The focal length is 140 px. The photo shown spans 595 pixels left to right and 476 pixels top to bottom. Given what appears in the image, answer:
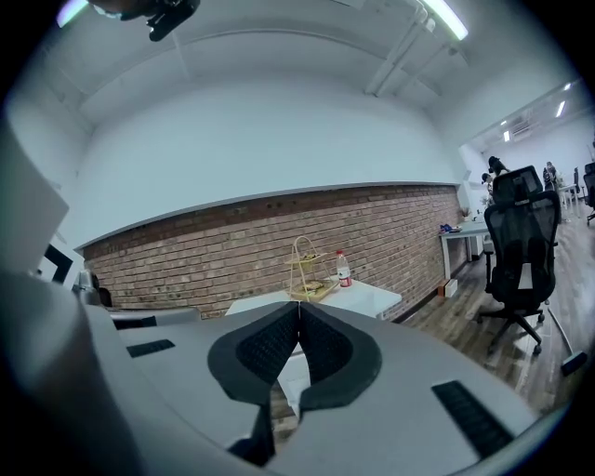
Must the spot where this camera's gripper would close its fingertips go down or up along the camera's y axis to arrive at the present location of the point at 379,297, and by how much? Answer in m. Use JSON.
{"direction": "down", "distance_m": 0.217}

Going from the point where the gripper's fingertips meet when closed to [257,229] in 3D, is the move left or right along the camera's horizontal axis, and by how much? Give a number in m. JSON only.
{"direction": "left", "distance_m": 0.293}

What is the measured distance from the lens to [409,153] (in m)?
1.244

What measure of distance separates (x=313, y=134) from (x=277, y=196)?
60.9 centimetres

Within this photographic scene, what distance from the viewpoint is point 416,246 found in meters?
1.273

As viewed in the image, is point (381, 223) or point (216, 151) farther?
point (381, 223)

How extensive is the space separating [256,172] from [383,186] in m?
1.194

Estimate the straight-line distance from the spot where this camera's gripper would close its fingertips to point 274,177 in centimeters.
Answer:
94.4

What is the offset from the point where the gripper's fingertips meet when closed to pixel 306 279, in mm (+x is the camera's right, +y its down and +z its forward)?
(63, 270, 911)

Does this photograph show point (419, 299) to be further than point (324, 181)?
Yes

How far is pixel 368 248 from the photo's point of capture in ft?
3.766

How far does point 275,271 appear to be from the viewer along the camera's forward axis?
986mm

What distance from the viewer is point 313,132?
101.7 cm

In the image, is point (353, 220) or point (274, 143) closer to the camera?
point (274, 143)

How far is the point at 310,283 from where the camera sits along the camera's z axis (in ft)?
2.677

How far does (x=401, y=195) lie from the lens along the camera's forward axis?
1295 mm

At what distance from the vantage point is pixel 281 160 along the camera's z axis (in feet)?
3.084

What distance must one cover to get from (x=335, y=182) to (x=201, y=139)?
1.090 metres

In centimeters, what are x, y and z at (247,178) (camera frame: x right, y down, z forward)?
(-34.3, -38.9, 88.4)

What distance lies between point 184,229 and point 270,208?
26.50 inches

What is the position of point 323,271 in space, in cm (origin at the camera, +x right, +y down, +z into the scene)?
(18.5, 26.9, 105.1)

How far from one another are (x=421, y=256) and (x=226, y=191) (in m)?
1.970

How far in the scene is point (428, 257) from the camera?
4.288ft

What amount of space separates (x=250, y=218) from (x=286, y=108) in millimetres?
1028

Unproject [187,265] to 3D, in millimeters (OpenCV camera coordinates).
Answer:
(-815, 218, 868)
